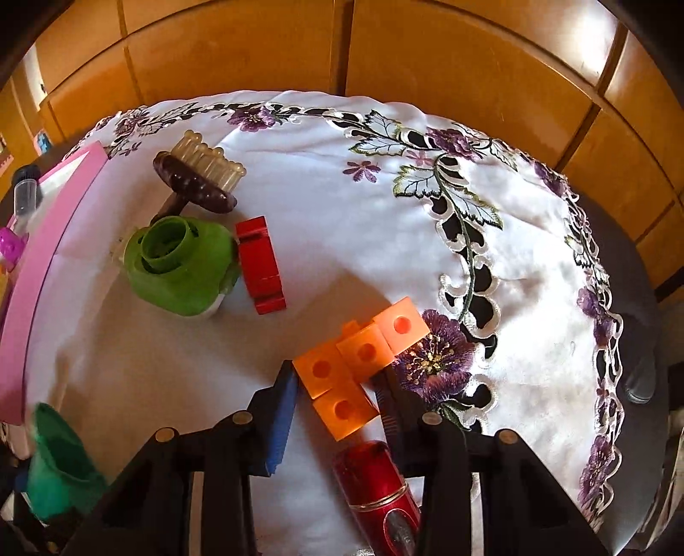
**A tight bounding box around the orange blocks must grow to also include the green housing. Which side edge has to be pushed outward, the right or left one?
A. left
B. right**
A

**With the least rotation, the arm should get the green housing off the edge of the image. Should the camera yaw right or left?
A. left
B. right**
B

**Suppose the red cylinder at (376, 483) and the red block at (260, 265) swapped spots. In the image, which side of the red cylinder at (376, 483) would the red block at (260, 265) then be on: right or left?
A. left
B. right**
B

